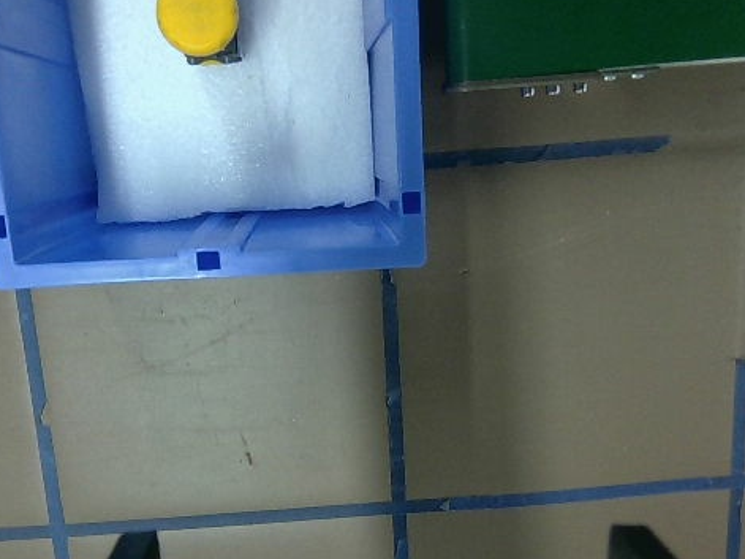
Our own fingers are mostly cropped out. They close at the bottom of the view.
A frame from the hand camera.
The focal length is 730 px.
* **finger-to-yellow cap gap:** 271 mm
